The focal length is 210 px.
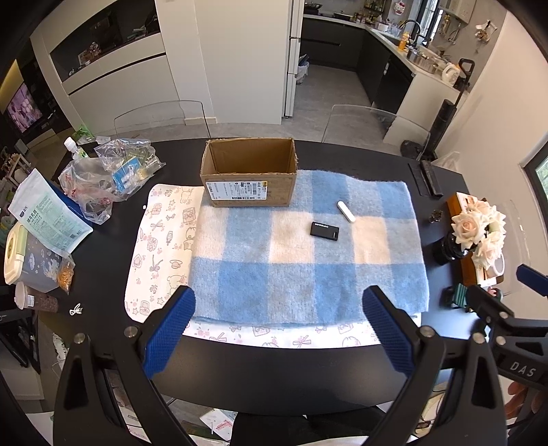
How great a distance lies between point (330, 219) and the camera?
0.495 m

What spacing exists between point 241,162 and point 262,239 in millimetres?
195

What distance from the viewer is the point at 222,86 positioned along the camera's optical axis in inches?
52.00

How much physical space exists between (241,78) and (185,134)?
0.731 m

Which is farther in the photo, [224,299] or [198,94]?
[198,94]

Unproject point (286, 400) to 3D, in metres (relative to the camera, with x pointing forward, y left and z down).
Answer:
(0.344, -0.018, 0.378)

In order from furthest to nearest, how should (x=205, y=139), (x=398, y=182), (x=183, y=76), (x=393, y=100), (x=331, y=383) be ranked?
(x=393, y=100) > (x=183, y=76) > (x=205, y=139) > (x=398, y=182) > (x=331, y=383)

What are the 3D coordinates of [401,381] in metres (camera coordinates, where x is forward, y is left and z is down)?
(0.351, -0.306, 0.384)

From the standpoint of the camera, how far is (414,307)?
404mm

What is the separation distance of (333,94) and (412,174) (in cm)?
185.6

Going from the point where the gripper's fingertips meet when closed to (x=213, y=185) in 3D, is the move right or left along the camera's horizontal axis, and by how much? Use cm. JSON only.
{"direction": "left", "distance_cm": 13.1}

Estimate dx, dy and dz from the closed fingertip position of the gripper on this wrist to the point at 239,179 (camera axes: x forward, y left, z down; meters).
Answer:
(0.263, 0.074, -0.125)

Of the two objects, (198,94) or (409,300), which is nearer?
(409,300)

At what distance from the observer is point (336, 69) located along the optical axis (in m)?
2.280

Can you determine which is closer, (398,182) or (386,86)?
(398,182)

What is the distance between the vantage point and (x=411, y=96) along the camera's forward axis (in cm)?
113.8

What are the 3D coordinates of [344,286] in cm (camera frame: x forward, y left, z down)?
(42.9, -14.3, 12.8)

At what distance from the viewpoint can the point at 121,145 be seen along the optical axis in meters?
0.538

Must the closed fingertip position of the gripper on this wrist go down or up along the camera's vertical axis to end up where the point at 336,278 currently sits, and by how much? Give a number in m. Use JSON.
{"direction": "down", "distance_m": 0.077}

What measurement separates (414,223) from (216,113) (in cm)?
172.0

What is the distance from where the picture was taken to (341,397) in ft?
1.133

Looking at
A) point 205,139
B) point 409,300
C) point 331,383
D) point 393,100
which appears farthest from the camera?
point 393,100

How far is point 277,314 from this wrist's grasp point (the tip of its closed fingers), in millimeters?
301

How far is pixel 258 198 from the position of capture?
46.2 cm

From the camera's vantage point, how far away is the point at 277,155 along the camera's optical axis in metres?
0.474

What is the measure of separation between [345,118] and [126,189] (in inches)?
29.05

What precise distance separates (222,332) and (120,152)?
65.8 cm
